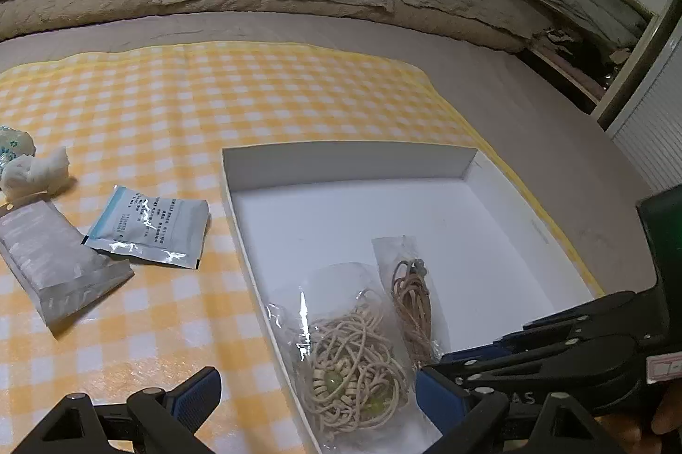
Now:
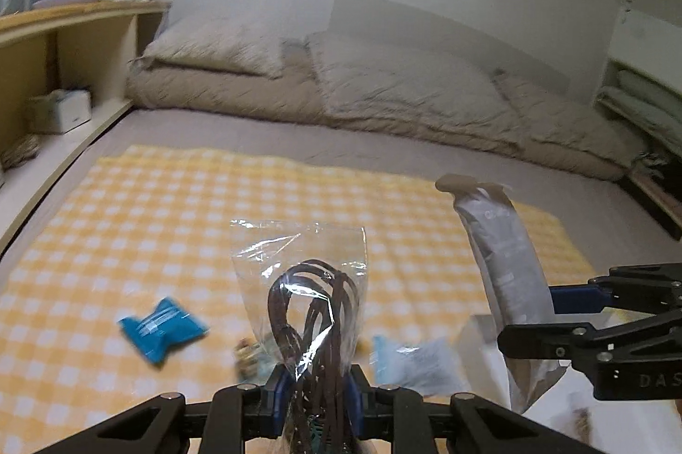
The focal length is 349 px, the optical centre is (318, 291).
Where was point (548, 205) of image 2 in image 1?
[415, 60]
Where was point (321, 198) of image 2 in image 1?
[115, 79]
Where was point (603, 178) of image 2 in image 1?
[497, 48]
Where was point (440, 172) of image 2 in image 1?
[274, 36]
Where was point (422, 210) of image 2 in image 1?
[231, 68]
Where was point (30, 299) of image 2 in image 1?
out of view
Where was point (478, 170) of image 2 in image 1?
[327, 31]
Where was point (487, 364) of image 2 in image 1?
[233, 203]
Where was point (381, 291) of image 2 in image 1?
[146, 151]
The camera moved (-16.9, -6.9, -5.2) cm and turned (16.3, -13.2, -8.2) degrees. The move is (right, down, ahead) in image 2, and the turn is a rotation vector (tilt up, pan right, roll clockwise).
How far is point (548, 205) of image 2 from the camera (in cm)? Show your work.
Match in image 1: (415, 60)
Lens distortion: too large to triangulate
Depth by eye ≈ 78.6 cm
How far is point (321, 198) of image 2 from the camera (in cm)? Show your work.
Match in image 1: (115, 79)
Lens distortion: too large to triangulate
Depth by eye ≈ 57.9 cm
